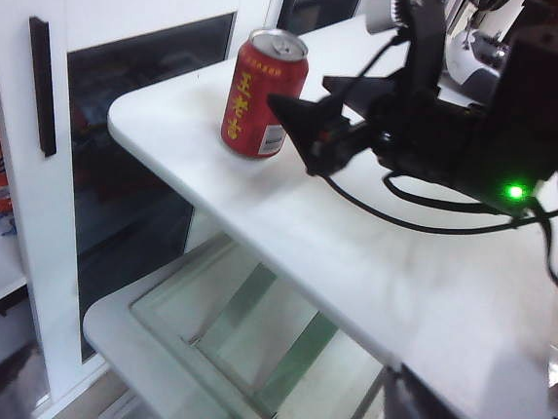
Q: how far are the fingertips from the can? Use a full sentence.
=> The distance from the fingertips to the can is 0.307 meters.
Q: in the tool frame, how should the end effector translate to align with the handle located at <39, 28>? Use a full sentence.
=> To point right at the handle located at <39, 28>, I need to shift 0.176 meters left and 0.014 meters up.
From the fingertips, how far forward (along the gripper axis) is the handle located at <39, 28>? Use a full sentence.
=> Counting only the direction the gripper points, the handle located at <39, 28> is ahead of the jaw tips by 0.327 meters.
